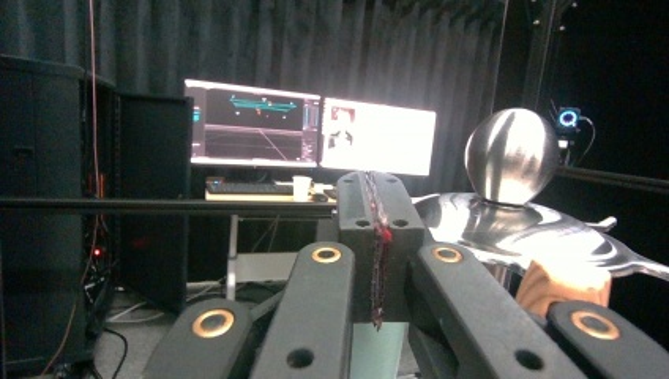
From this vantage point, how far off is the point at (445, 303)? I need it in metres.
0.06 metres
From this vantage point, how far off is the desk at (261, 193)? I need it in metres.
1.42 metres
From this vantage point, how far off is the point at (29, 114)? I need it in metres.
1.08 metres
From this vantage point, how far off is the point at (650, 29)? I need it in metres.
1.06 metres
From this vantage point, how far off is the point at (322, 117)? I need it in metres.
1.63 metres
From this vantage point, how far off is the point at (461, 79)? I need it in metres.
2.34 metres
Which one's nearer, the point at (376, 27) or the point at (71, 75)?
the point at (71, 75)
